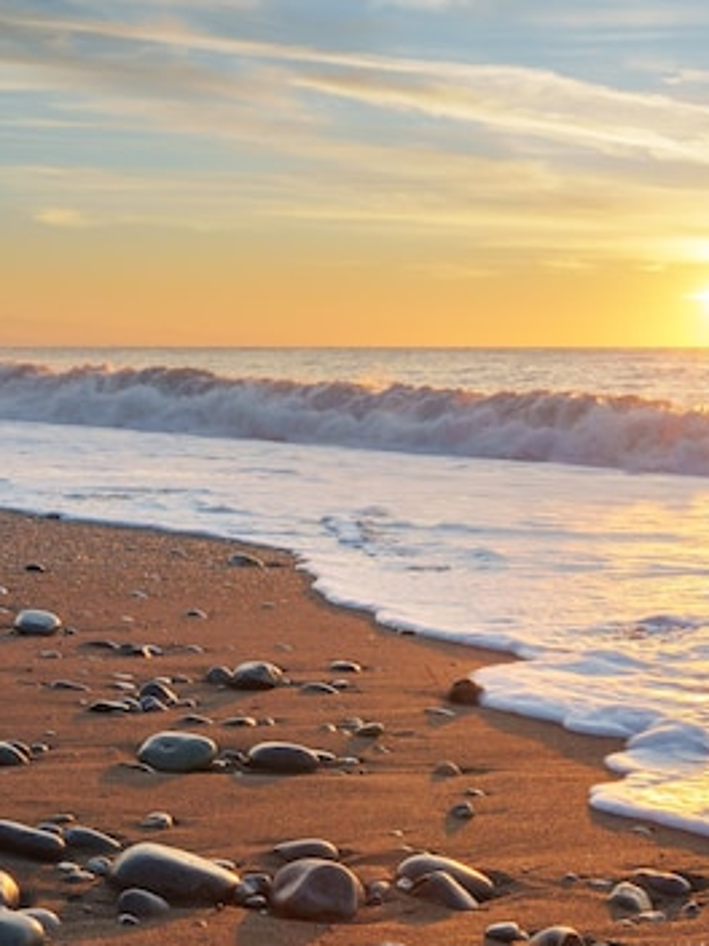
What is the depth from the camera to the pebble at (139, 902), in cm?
316.4
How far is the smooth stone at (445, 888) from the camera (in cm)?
336.3
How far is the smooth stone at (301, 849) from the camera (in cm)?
360.9
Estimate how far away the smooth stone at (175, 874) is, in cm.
328.1
